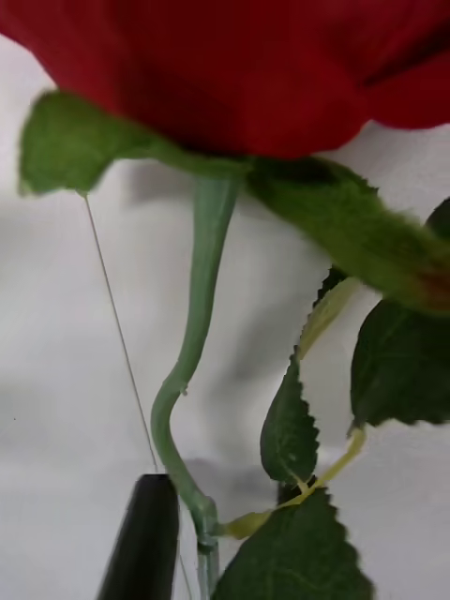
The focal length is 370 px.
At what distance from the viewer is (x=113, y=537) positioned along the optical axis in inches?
4.85

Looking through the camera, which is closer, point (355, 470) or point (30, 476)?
point (355, 470)

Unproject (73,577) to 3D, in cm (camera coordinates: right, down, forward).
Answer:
(-5.3, 10.1, 13.3)

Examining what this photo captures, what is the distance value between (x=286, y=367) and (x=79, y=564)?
4.31 inches

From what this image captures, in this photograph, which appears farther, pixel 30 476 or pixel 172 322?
pixel 30 476

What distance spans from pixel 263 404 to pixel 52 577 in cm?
11.2

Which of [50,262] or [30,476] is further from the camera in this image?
[30,476]

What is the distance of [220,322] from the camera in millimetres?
94

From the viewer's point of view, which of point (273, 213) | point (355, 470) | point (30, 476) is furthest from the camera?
point (30, 476)

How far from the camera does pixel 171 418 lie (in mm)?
106

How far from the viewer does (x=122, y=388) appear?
10.5 centimetres

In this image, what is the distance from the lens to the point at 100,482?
11.7cm

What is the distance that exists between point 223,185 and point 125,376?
0.061 meters

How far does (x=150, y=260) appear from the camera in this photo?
93 millimetres

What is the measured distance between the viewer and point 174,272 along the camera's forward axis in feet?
0.303

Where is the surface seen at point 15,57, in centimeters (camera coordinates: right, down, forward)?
(-4.8, -5.7, 8.5)

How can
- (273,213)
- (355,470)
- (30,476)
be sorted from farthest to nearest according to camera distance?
1. (30,476)
2. (355,470)
3. (273,213)

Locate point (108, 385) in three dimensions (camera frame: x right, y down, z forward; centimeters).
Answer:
(-3.2, 2.4, 10.6)

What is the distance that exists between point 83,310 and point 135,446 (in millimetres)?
44

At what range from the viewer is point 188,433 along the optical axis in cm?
10.6

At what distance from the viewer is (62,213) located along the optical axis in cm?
9.3

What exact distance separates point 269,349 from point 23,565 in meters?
0.129
